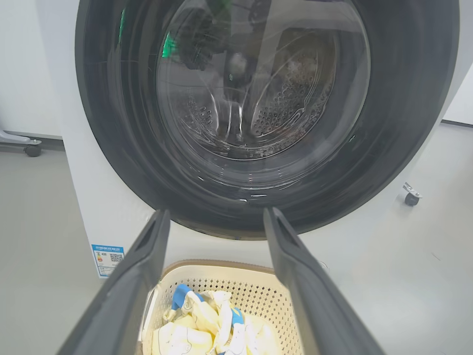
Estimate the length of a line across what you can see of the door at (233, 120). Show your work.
Actual size ≈ 43.9 cm
Edges: (88, 120), (436, 120)
Apparent size = 436 − 88 = 348 px
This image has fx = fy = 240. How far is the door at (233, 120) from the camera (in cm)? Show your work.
Distance from the camera = focal length × actual size / apparent size = 240 × 43.9 / 348 = 30.3 cm
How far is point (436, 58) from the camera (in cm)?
25.7
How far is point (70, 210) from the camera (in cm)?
73.3
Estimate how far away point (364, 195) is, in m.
0.358
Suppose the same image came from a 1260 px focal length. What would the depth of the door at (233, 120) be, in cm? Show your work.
Distance from the camera = focal length × actual size / apparent size = 1260 × 43.9 / 348 = 158.9 cm
